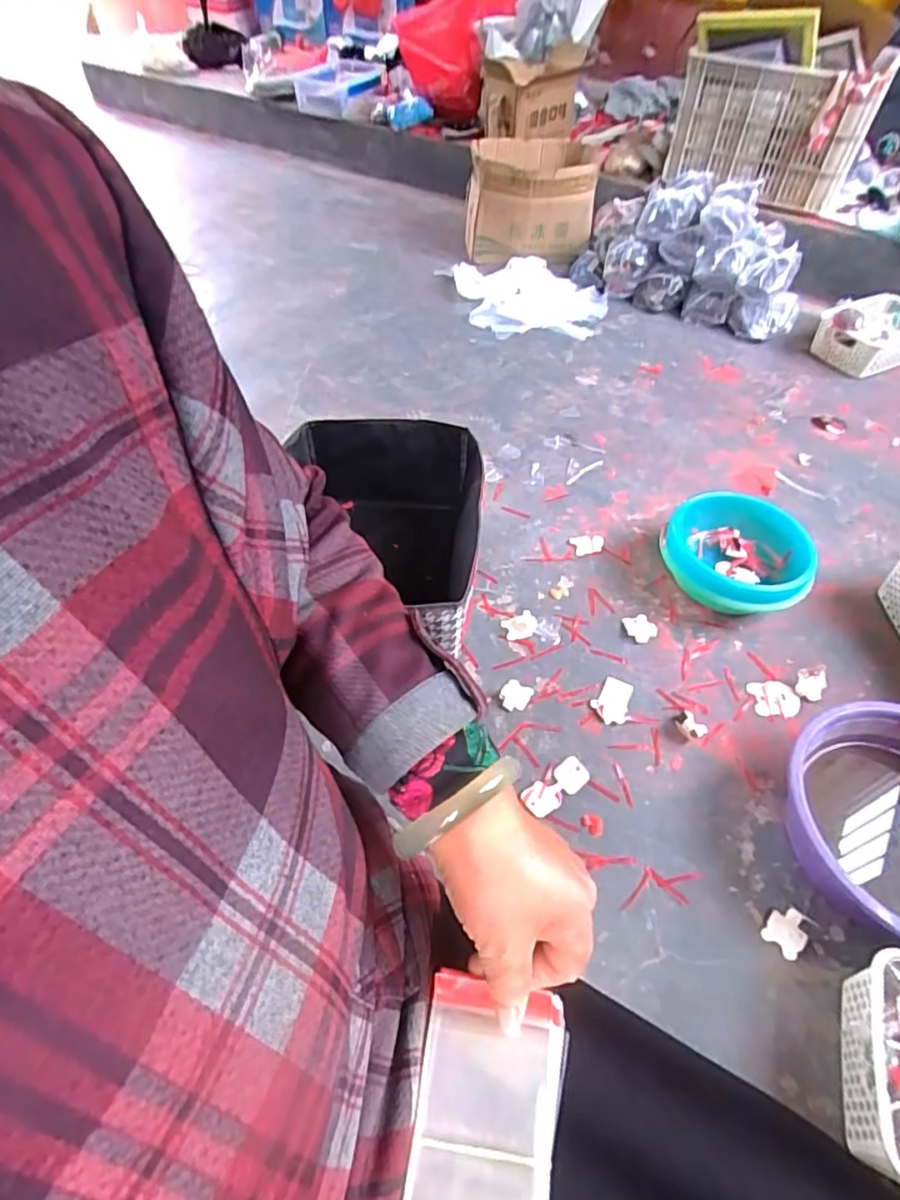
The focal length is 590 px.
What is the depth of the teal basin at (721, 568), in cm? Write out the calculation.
Opposite edges: (659, 554), (816, 554)
True size ≈ 26.6 cm
Size in the image = 816 - 659 = 157 px
Depth = focal length × true size / size in the image = 590 × 26.6 / 157 = 100.0 cm
